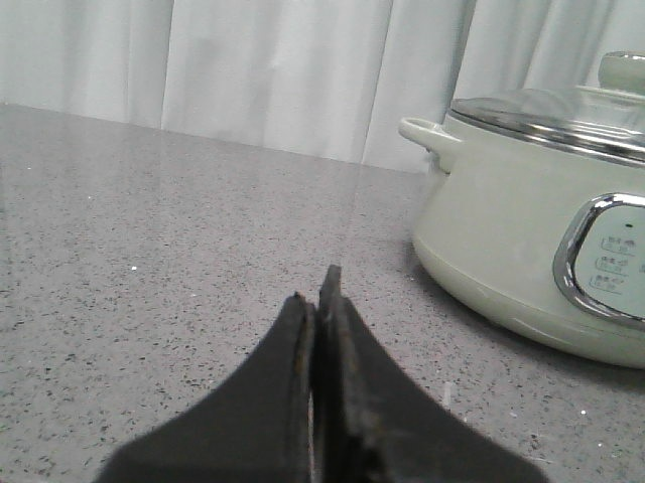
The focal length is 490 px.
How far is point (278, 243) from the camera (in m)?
0.426
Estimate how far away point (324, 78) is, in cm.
75.2
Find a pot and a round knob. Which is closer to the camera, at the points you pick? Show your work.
Pot: pixel (525, 251), depth ≈ 30.3 cm
Round knob: pixel (622, 72), depth ≈ 34.7 cm
Depths: 30.3 < 34.7
Closer: pot
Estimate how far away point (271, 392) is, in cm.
7.4
